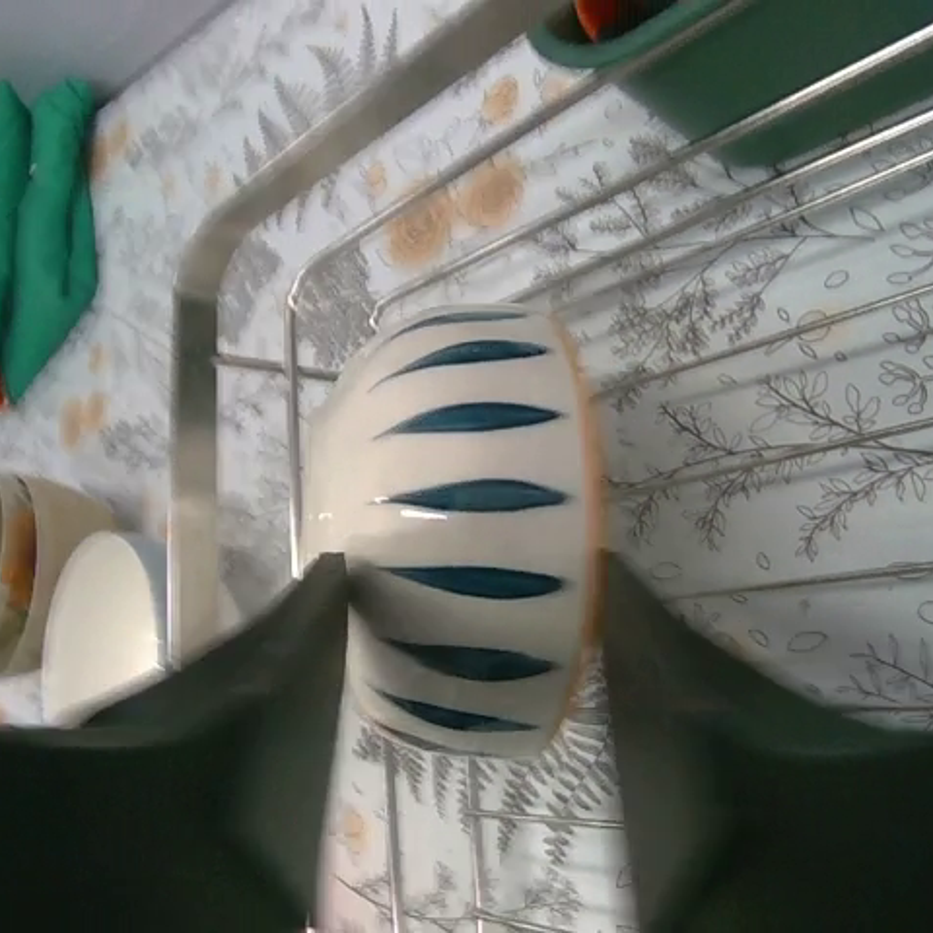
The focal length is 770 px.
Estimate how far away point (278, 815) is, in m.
0.083
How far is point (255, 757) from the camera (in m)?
0.075
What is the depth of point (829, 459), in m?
0.203
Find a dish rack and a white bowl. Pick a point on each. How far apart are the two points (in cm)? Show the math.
Dish rack: at (486, 28), depth ~ 15.2 cm
White bowl: at (455, 475), depth ~ 13.3 cm
Difference across the image ~ 9.0 cm
Depth difference = 15.2 - 13.3 = 1.9 cm
Straight-line distance = sqrt(difference across the image**2 + depth difference**2) = sqrt(9.0**2 + 1.9**2) = 9.2 cm
